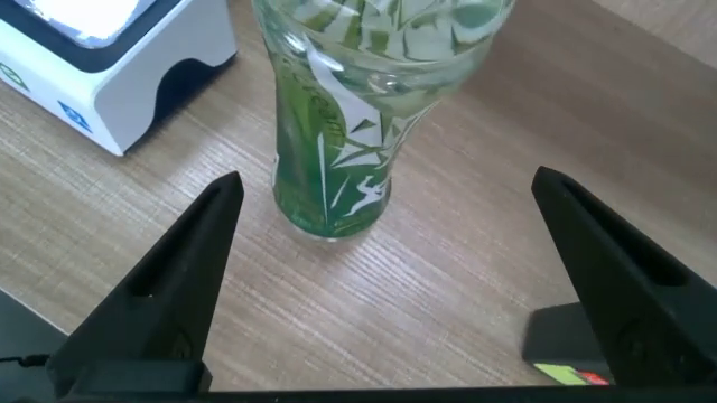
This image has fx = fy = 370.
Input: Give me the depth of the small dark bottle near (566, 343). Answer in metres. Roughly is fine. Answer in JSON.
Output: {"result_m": 0.20}
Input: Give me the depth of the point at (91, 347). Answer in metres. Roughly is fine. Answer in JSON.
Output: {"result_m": 0.06}
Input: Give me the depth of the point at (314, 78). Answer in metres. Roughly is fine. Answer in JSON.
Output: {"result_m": 0.10}
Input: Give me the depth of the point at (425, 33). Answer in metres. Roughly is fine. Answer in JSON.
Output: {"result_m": 0.09}
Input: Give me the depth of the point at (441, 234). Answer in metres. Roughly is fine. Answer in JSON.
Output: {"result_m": 0.25}
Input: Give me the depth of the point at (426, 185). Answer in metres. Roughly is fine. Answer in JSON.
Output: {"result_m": 0.26}
